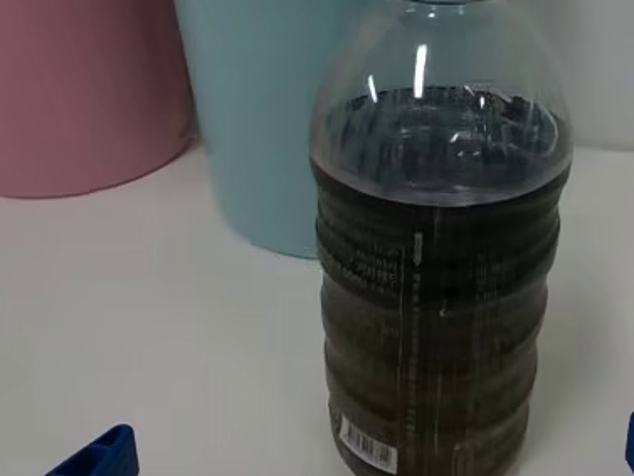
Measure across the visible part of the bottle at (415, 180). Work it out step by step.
Real size ≈ 6.2 cm
Endpoints: (317, 180), (565, 180)
Size in the image = 565 − 317 = 248 px
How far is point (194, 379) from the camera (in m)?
0.268
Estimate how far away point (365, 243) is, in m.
0.163
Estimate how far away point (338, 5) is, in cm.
26.1
